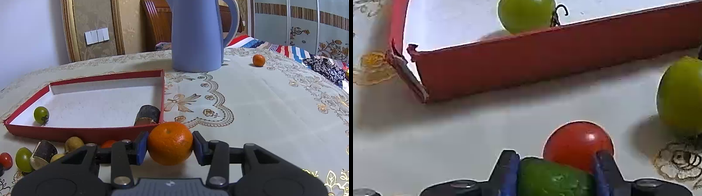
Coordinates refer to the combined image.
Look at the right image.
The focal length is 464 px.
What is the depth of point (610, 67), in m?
0.253
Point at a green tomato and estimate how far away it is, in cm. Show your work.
Location: (526, 8)
Opposite edges: (496, 12), (555, 3)
Apparent size = sqrt((555 - 496)**2 + (12 - 3)**2) = 60 px
Physical size ~ 3.7 cm
Distance from the camera = focal length * physical size / apparent size = 464 * 3.7 / 60 = 28.6 cm
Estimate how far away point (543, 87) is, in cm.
24.1
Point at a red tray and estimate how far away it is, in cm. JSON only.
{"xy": [620, 42], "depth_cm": 24.6}
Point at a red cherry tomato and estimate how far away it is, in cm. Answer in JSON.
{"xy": [577, 142], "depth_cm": 16.7}
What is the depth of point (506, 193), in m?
0.108
